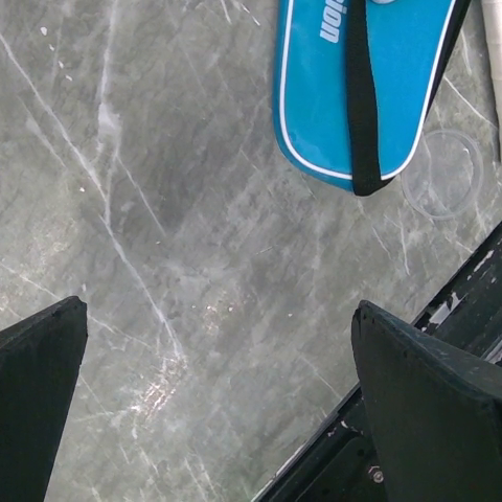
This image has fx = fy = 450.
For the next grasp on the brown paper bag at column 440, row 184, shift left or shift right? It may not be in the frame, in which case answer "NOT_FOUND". NOT_FOUND
